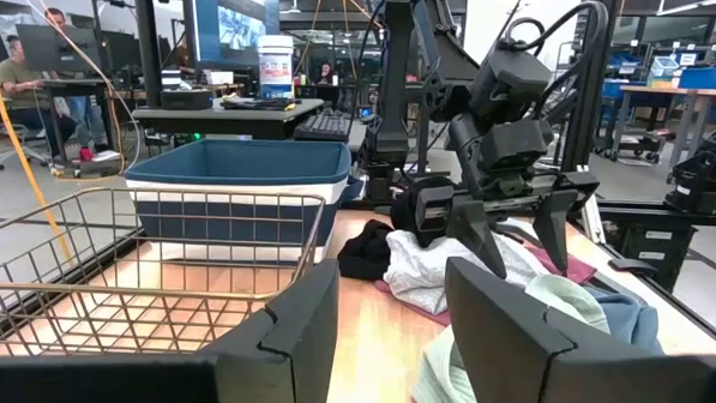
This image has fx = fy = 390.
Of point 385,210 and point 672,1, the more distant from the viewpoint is point 672,1.
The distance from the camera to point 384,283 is 48.2 cm.
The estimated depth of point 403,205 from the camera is 55.4 cm.
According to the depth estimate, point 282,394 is 5.3 cm from the camera.
